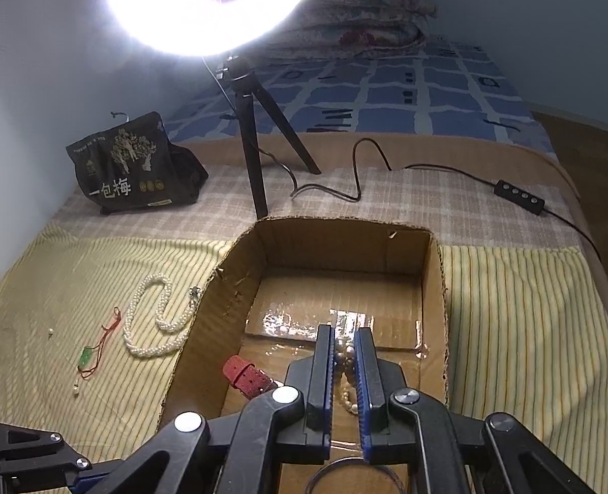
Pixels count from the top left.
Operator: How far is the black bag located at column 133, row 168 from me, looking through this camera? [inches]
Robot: ~17 in
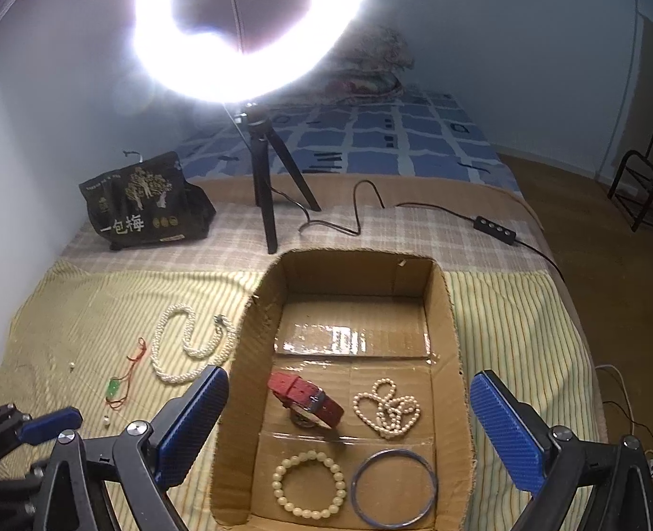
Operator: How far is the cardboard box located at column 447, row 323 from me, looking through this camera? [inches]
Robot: ~9 in
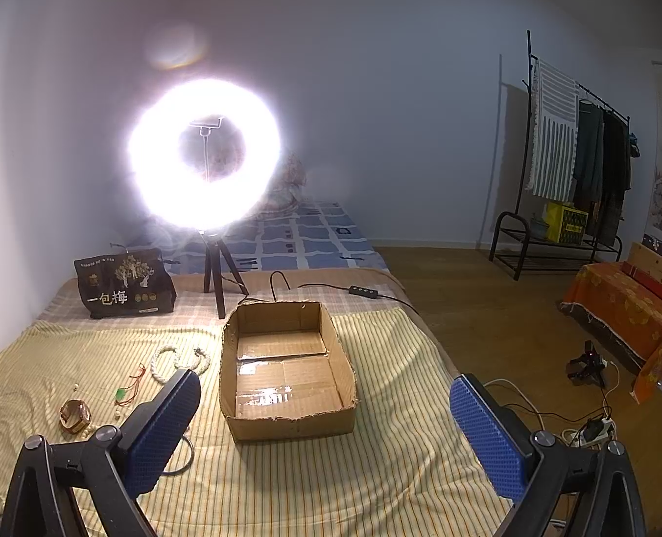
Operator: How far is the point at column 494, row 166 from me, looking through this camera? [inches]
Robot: ~76 in
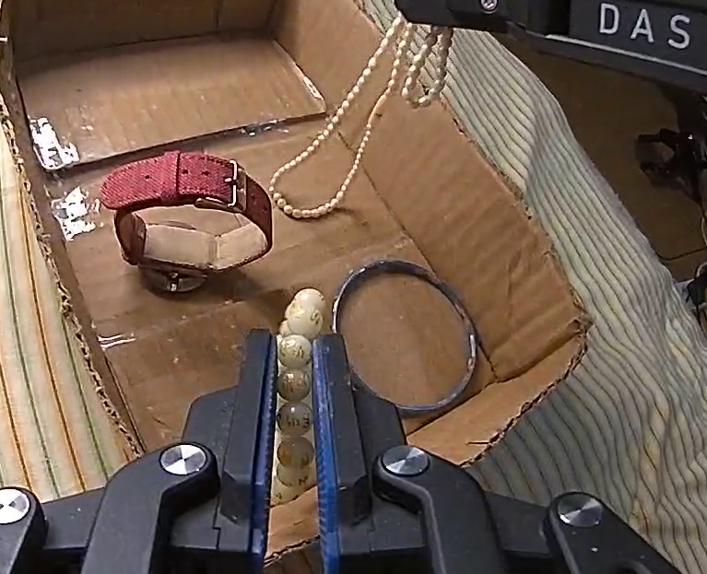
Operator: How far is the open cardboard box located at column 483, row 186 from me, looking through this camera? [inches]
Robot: ~10 in
